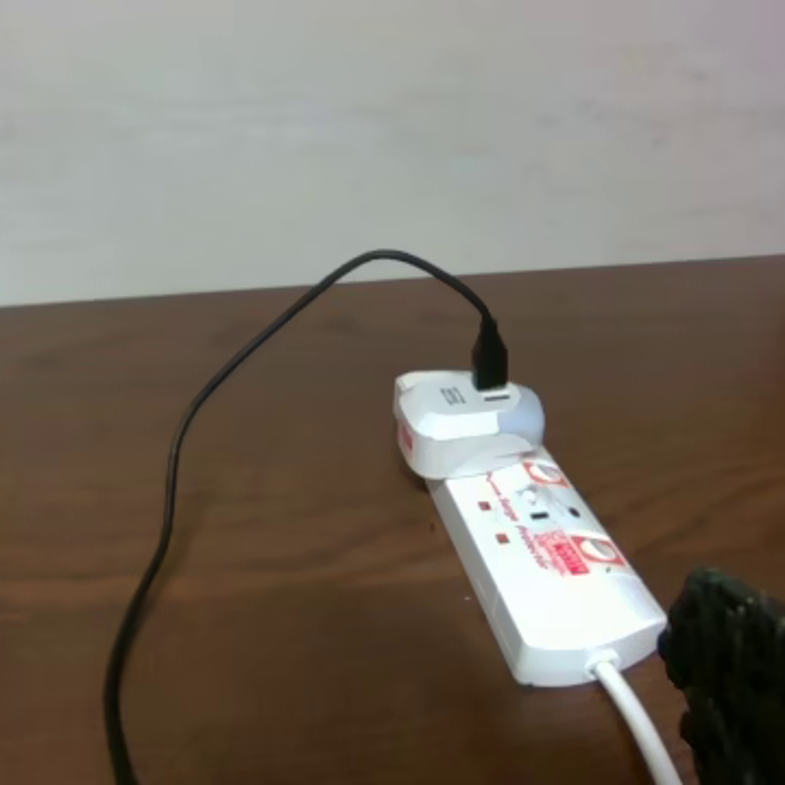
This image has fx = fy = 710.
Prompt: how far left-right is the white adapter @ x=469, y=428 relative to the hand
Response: right by 0.081 meters

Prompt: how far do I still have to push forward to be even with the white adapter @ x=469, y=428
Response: approx. 0.227 meters

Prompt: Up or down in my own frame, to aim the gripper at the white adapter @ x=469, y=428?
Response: down

